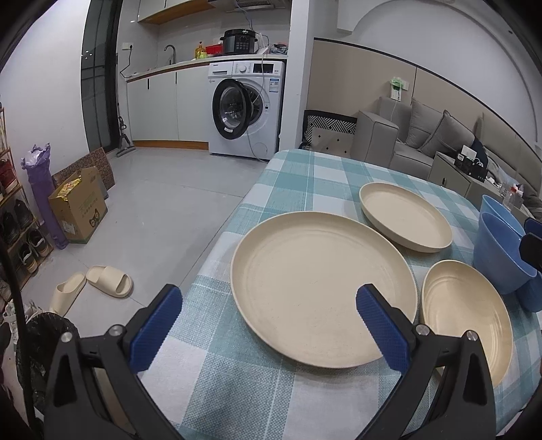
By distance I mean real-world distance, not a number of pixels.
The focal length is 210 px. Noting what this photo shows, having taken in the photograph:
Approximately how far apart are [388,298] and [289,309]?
0.365 feet

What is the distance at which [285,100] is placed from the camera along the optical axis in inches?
53.44

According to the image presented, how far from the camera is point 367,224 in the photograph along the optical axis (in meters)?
0.304

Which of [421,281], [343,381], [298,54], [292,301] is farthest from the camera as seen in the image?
[298,54]

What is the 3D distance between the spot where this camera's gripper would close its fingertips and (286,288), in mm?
79

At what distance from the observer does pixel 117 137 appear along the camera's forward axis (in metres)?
1.739

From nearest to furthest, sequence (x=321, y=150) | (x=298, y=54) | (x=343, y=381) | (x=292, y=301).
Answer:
1. (x=343, y=381)
2. (x=292, y=301)
3. (x=298, y=54)
4. (x=321, y=150)

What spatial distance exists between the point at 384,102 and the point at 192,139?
1.855 metres

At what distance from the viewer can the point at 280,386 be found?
0.412 feet

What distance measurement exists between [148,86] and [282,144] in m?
1.555

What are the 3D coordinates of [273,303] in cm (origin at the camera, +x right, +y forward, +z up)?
(0.4, 18.6, -7.4)

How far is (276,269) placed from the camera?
220 mm

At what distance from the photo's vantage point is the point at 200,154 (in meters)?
1.749

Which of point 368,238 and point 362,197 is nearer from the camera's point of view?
point 368,238

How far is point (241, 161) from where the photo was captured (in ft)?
5.425

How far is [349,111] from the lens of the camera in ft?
5.544

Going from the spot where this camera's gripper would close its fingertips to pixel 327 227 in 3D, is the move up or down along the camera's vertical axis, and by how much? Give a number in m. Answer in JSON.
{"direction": "up", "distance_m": 0.032}

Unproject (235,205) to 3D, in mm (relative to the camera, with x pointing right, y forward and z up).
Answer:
(-188, 1152, 109)

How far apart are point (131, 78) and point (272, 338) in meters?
2.642

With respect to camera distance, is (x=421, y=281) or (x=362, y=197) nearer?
(x=421, y=281)

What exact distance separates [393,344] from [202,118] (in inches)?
78.68

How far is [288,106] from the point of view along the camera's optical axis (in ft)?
4.538

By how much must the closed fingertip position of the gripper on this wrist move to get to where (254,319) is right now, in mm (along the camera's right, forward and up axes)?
(-12, 36, -47)

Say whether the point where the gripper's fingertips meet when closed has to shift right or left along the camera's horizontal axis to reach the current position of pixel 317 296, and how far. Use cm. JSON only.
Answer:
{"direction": "right", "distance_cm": 4.8}

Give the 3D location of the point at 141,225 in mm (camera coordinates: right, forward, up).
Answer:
(-666, 938, -5)

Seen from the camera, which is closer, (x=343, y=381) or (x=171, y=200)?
(x=343, y=381)

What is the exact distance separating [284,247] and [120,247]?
36.11 inches
